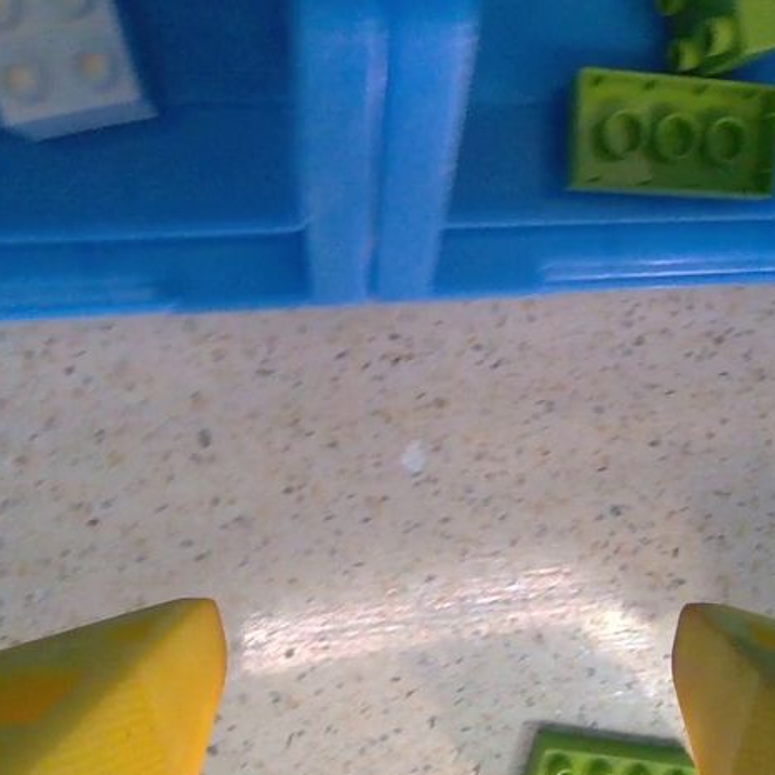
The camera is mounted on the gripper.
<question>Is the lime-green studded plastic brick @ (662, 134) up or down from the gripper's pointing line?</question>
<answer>Up</answer>
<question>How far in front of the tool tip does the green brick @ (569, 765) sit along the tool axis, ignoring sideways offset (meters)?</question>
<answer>Roughly 0.074 meters</answer>
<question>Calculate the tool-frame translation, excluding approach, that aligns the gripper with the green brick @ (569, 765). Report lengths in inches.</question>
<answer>Right 1.7 inches / down 5.6 inches</answer>
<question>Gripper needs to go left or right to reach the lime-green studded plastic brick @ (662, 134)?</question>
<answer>Right</answer>
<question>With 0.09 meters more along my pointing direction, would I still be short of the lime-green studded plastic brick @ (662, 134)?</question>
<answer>Yes</answer>
